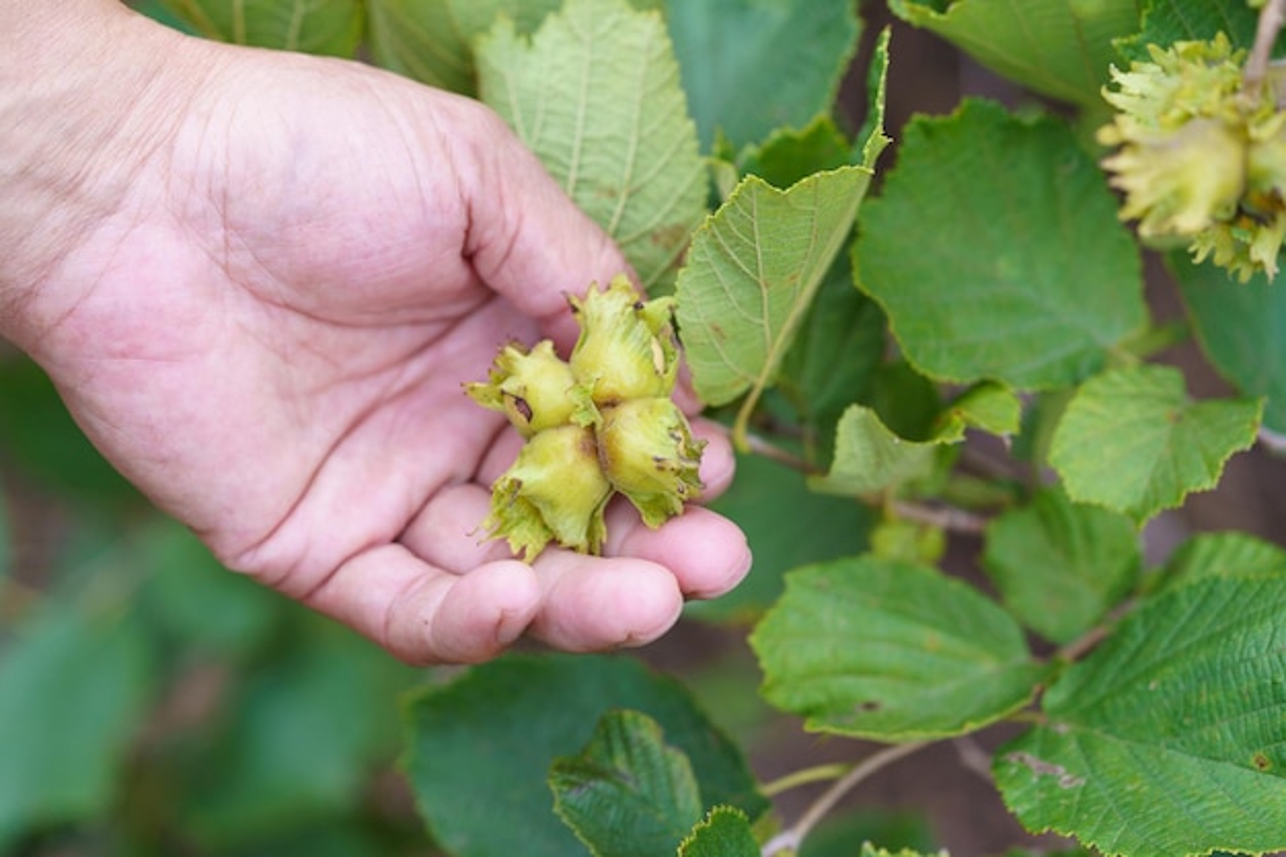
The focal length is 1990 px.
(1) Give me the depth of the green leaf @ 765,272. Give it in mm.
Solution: 336 millimetres
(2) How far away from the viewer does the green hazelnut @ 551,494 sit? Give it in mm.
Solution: 340 millimetres
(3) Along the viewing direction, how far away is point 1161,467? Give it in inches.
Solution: 14.4 inches
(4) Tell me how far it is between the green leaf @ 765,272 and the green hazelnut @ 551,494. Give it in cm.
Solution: 5.2 centimetres
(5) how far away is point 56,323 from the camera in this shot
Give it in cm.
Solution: 37.2 centimetres
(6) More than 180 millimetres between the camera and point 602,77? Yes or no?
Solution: Yes
